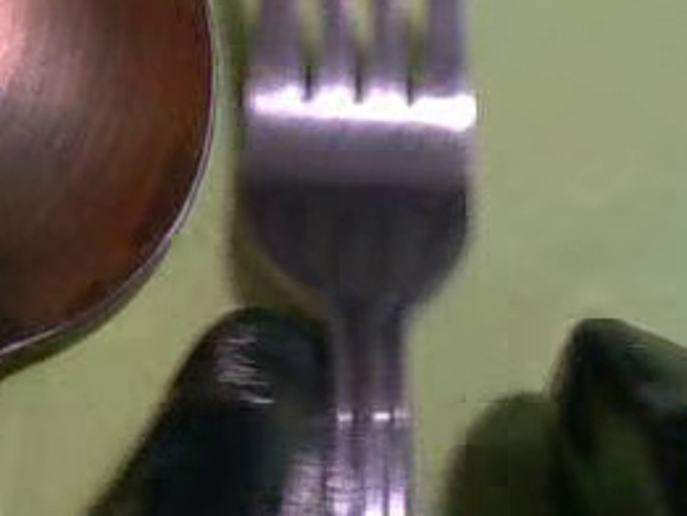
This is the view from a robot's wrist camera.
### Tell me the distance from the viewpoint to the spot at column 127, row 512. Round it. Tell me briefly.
Measured from the camera, the spot at column 127, row 512 is 7 cm away.

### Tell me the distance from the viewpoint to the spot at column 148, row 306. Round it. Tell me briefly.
Measured from the camera, the spot at column 148, row 306 is 11 cm away.

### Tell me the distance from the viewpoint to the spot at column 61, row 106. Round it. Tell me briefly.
Measured from the camera, the spot at column 61, row 106 is 11 cm away.

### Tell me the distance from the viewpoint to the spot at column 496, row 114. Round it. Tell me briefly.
Measured from the camera, the spot at column 496, row 114 is 12 cm away.

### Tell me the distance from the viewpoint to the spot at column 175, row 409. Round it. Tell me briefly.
Measured from the camera, the spot at column 175, row 409 is 8 cm away.

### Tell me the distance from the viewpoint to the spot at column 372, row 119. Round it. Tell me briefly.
Measured from the camera, the spot at column 372, row 119 is 11 cm away.

